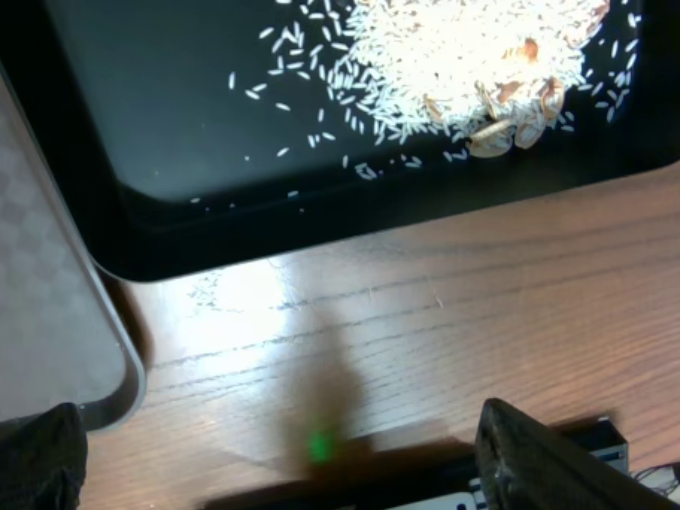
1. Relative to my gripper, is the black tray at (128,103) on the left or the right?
With the gripper as reference, the black tray at (128,103) sits to the left.
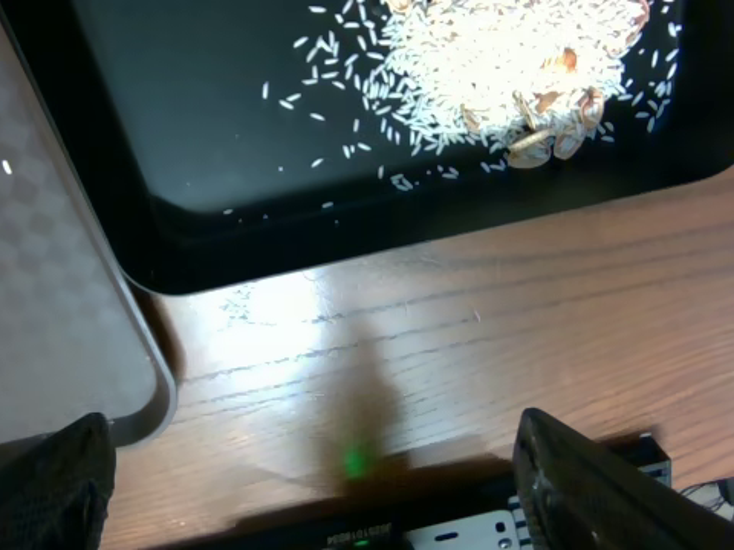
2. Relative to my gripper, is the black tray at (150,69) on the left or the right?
With the gripper as reference, the black tray at (150,69) sits to the left.
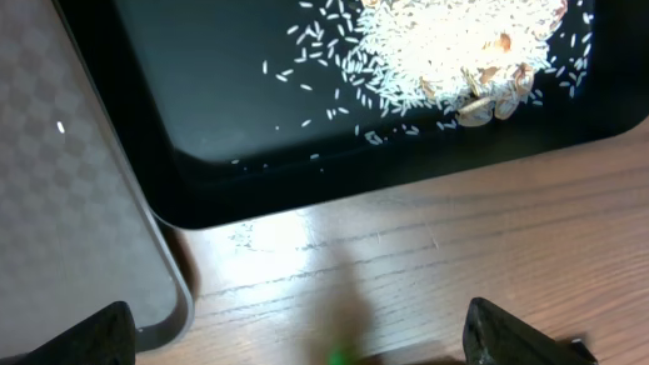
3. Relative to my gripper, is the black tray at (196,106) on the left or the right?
With the gripper as reference, the black tray at (196,106) sits to the left.
